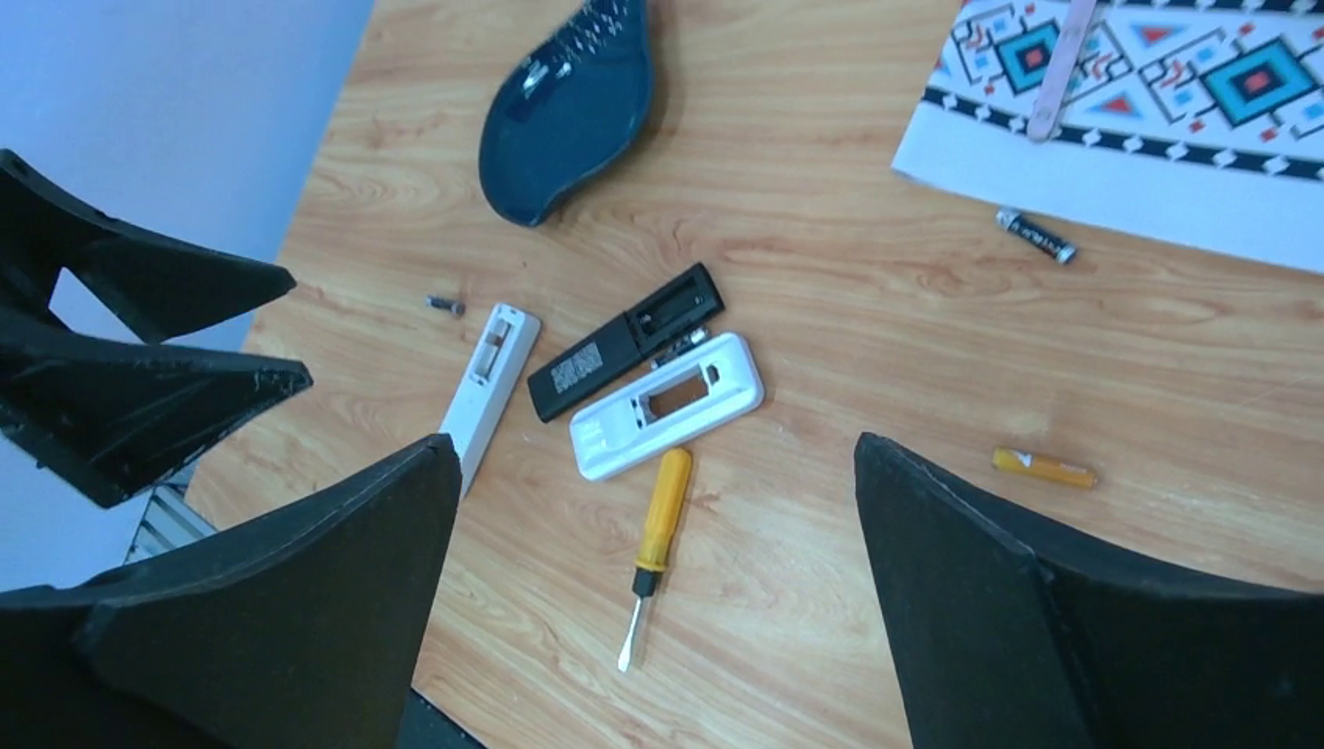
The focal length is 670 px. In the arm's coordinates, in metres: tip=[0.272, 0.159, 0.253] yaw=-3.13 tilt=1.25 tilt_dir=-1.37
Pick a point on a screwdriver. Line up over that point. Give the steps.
Screwdriver: pixel (673, 475)
Going straight down, the gripper lands at: (879, 533)
Offset right in the image ≈ -0.114 m
Offset up in the image ≈ 0.039 m
Image right, in the arm's axes = (cos(yaw), sin(yaw)) = (cos(-3.13), sin(-3.13)) = (-1.000, -0.012)
Image up, in the arm's axes = (-sin(yaw), cos(yaw)) = (0.012, -1.000)
Move = offset right · image right + offset up · image up = -0.114 · (-1.000, -0.012) + 0.039 · (0.012, -1.000) = (0.114, -0.038) m
Target = tip + move = (0.272, 0.159) + (0.114, -0.038) = (0.386, 0.121) m
Length of the move = √(0.114² + (-0.038)²) = 0.120 m
Lined up before moving (within 0.02 m)? 0.120 ≥ 0.02, so no
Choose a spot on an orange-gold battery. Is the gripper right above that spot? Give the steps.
Orange-gold battery: pixel (1014, 461)
Going straight down, the gripper lands at: (879, 533)
Offset right in the image ≈ 0.068 m
Offset up in the image ≈ 0.030 m
Image right, in the arm's axes = (cos(yaw), sin(yaw)) = (cos(-3.13), sin(-3.13)) = (-1.000, -0.012)
Image up, in the arm's axes = (-sin(yaw), cos(yaw)) = (0.012, -1.000)
Move = offset right · image right + offset up · image up = 0.068 · (-1.000, -0.012) + 0.030 · (0.012, -1.000) = (-0.068, -0.031) m
Target = tip + move = (0.272, 0.159) + (-0.068, -0.031) = (0.204, 0.128) m
Length of the move = √((-0.068)² + (-0.031)²) = 0.075 m
Lined up (within 0.02 m)? 0.075 ≥ 0.02, so no
